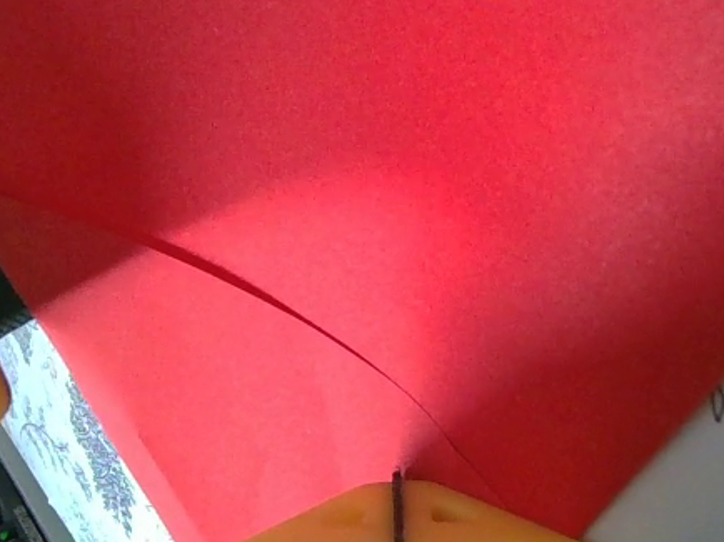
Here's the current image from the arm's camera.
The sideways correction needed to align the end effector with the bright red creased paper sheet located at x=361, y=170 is 0.5cm to the left.
